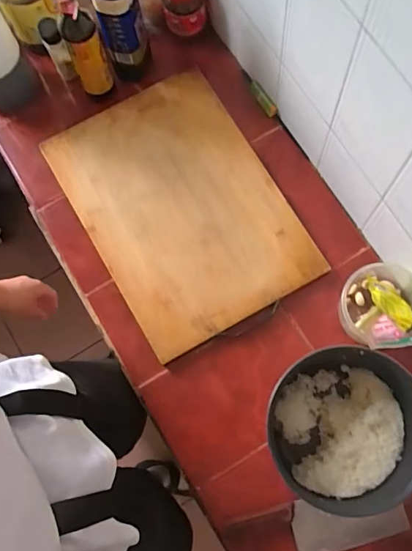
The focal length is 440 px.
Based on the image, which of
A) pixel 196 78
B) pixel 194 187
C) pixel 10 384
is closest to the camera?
pixel 10 384

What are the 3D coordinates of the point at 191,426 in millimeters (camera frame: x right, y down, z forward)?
(-24, 259, 726)

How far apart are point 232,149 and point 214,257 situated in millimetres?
214

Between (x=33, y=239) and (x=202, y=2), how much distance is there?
0.910 metres

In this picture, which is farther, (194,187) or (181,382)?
(194,187)

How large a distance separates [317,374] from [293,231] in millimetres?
259

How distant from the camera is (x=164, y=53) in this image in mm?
1008

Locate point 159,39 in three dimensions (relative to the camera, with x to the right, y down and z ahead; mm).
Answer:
(-92, -481, 995)

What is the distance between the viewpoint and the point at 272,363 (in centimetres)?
74.4

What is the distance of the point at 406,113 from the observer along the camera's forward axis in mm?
622

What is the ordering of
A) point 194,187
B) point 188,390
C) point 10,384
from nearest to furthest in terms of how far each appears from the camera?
point 10,384
point 188,390
point 194,187

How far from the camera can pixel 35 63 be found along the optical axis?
0.987 meters

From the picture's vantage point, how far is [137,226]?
2.743 feet

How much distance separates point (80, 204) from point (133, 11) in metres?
0.338

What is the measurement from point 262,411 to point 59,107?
2.399 ft

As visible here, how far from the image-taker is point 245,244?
0.818 m

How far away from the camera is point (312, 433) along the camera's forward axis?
71.4cm

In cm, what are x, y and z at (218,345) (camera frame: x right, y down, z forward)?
(2.3, 12.6, 76.8)

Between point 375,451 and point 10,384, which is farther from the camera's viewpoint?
point 375,451

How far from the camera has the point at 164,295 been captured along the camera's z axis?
0.791 m

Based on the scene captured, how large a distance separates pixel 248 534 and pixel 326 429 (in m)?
0.210

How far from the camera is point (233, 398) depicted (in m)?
0.733

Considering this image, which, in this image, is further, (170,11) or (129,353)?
(170,11)
